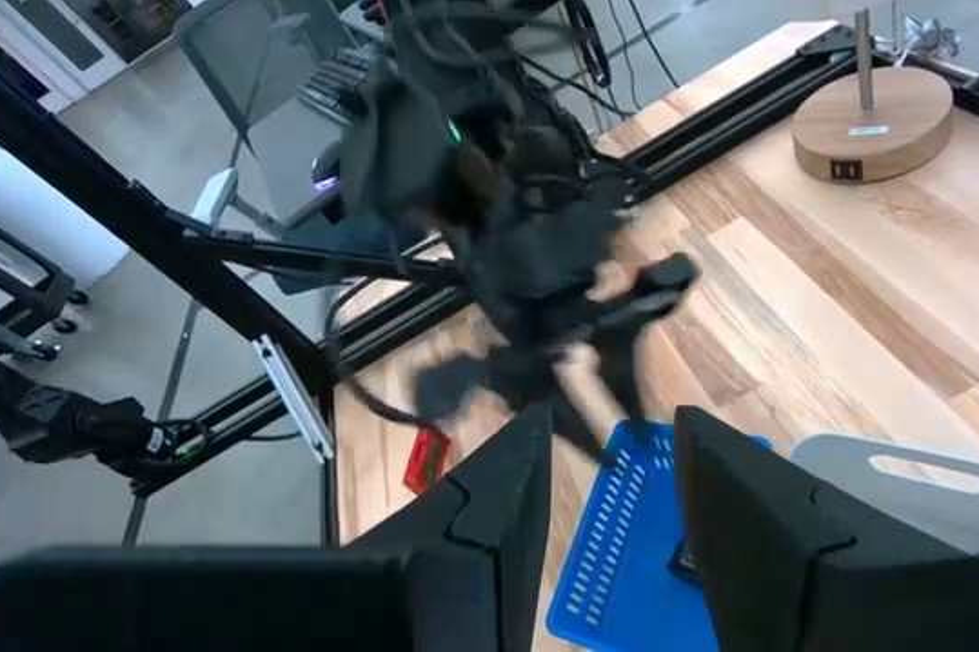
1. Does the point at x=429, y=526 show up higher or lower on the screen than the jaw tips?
lower
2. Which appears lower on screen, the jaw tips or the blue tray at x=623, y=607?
the blue tray at x=623, y=607
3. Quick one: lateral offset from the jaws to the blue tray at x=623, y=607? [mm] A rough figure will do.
right by 34
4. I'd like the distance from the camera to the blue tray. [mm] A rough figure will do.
407
